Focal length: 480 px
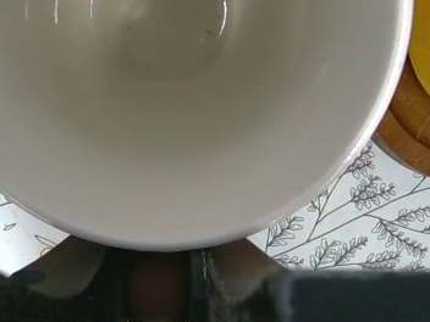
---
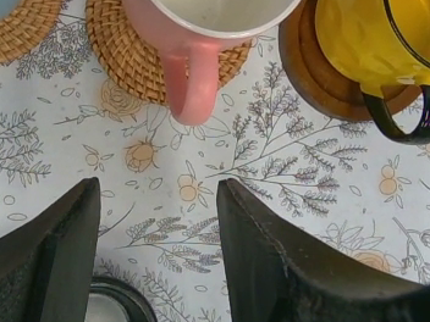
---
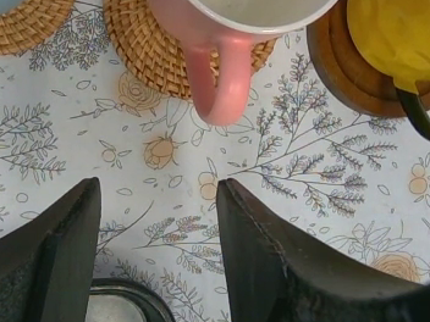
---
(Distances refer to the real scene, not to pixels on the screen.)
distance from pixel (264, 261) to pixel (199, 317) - 22 cm.
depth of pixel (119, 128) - 28 cm.
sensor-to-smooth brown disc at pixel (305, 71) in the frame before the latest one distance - 31 cm.
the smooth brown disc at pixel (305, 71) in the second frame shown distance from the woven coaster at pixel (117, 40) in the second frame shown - 12 cm.
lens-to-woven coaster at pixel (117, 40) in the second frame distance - 28 cm.
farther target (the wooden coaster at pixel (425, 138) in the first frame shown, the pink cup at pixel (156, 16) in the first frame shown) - The wooden coaster.
